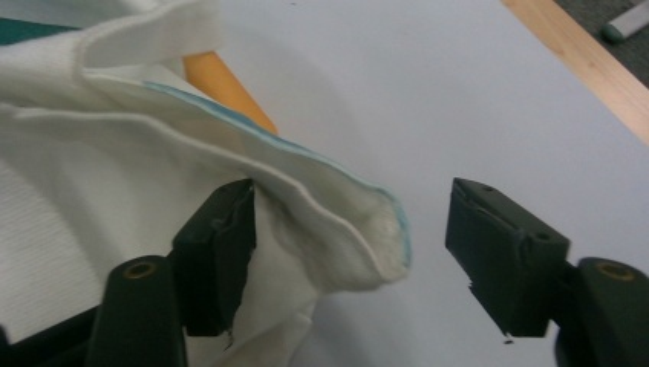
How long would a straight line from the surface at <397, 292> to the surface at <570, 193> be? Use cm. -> ~12.3cm.
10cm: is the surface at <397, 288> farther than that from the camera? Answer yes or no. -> Yes.
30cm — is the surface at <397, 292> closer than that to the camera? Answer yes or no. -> Yes.
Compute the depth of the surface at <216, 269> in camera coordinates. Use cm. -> ~6.8cm.
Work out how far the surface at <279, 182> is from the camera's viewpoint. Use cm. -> ~9.3cm.
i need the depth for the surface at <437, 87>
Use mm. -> ~218mm.
